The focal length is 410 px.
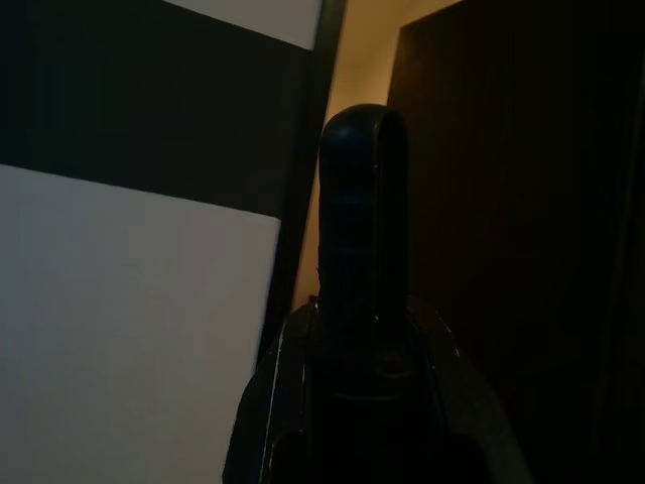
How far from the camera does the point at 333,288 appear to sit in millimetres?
73

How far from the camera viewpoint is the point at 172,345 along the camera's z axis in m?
0.395

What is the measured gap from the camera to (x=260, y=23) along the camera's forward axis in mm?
398

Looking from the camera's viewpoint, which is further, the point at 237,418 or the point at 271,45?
the point at 271,45

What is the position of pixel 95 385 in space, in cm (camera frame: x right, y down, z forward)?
(-20.9, 14.0, 37.4)

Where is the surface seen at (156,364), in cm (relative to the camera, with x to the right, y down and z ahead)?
(-15.9, 12.6, 39.1)

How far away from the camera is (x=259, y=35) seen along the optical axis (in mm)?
404

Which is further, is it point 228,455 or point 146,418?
point 146,418

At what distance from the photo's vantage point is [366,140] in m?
0.069

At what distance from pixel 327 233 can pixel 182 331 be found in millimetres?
366

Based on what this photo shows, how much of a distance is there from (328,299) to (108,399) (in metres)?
0.391

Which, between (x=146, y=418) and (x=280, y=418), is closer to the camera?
(x=280, y=418)

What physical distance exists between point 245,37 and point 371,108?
37.7 cm

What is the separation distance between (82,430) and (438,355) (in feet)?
1.355

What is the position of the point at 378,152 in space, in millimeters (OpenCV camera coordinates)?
(10, -14, 70)

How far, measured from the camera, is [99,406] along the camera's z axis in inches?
14.77

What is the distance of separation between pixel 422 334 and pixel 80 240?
38.1cm

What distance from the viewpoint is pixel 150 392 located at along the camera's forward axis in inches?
15.30

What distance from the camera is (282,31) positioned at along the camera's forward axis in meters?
0.406

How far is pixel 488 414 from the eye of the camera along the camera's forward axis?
6.4 cm

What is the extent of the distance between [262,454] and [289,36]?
16.48 inches
